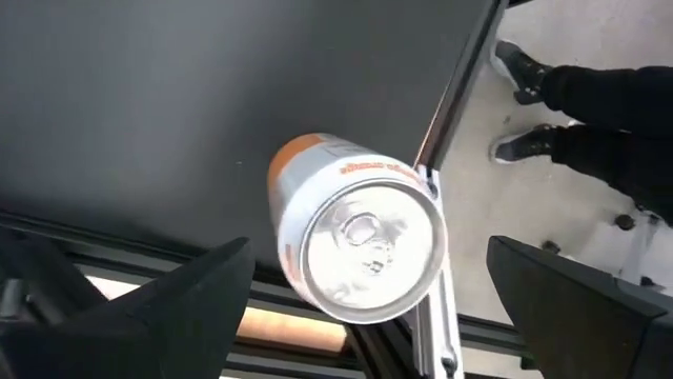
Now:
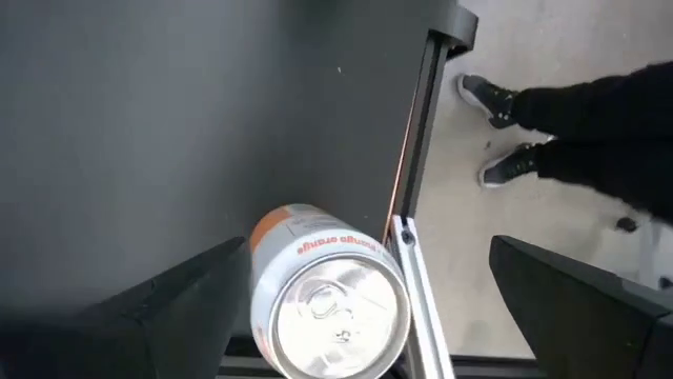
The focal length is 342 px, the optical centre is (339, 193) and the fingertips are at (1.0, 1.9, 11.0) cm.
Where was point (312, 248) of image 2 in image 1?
[357, 170]
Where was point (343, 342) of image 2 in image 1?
[373, 273]
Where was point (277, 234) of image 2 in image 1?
[310, 155]
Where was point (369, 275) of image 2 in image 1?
[410, 208]
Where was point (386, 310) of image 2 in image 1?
[421, 245]
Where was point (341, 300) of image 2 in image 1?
[376, 230]
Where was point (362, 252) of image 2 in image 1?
[408, 182]
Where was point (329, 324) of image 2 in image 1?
[362, 252]
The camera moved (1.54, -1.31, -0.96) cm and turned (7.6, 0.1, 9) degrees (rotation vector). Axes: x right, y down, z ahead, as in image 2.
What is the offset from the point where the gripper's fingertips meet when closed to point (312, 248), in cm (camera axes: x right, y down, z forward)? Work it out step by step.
In image 1: (357, 170)
Lens distortion: small
Without the rotation = (357, 170) rotated by (-7.6, -0.1, -9) degrees = (356, 213)
Disparity in x = 356 - 312 = 44 px
Pixels from centre = 356 - 339 = 17 px
Depth = (focal length · move right - pixels from centre · move ahead) / disparity = (342 · 1.54 - 17 · (-0.96)) / 44 = (526.68 - (-16.32)) / 44 = 543 / 44 = 12.3 cm
Right of the camera = (x - centre x) · depth / focal length = (312 - 339) · 12.3 / 342 = -1.0 cm
Down from the camera = (y - centre y) · depth / focal length = (248 - 193) · 12.3 / 342 = 2.0 cm
Offset = (right, down, depth) - fingertips = (-1.0, 2.0, 12.3) - (1.0, 1.9, 11.0) = (-2.0, 0.1, 1.3) cm
Is that point where the fingertips would close? maybe
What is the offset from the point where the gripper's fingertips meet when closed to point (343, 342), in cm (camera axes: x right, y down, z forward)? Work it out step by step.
In image 1: (373, 273)
Lens distortion: small
Without the rotation = (373, 273) rotated by (-7.6, -0.1, -9) degrees = (390, 316)
Disparity in x = 390 - 343 = 47 px
Pixels from centre = 390 - 339 = 51 px
Depth = (focal length · move right - pixels from centre · move ahead) / disparity = (342 · 1.54 - 51 · (-0.96)) / 47 = (526.68 - (-48.96)) / 47 = 575.64 / 47 = 12.2 cm
Right of the camera = (x - centre x) · depth / focal length = (343 - 339) · 12.2 / 342 = 0.1 cm
Down from the camera = (y - centre y) · depth / focal length = (342 - 193) · 12.2 / 342 = 5.3 cm
Offset = (right, down, depth) - fingertips = (0.1, 5.3, 12.2) - (1.0, 1.9, 11.0) = (-0.9, 3.4, 1.2) cm
Is that point where the fingertips would close? no
